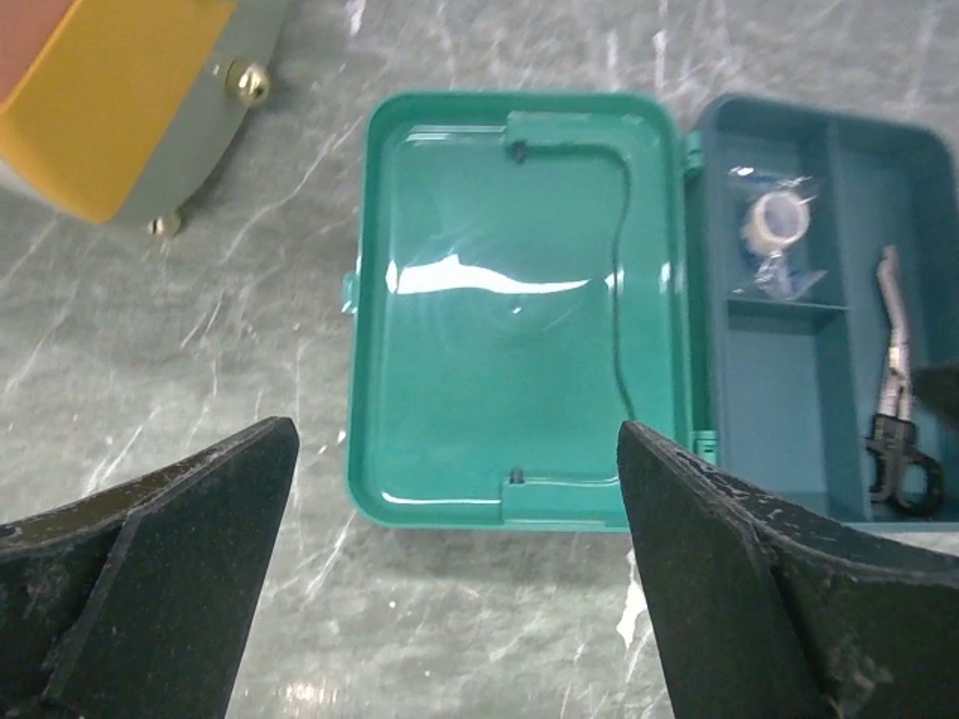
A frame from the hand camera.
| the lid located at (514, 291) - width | 15.7 cm |
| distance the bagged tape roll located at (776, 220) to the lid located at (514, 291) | 13.8 cm |
